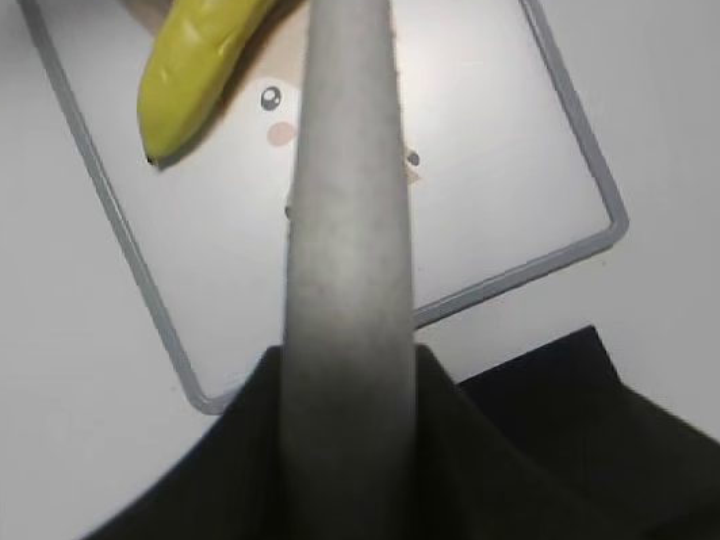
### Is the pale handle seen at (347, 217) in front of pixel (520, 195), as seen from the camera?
Yes

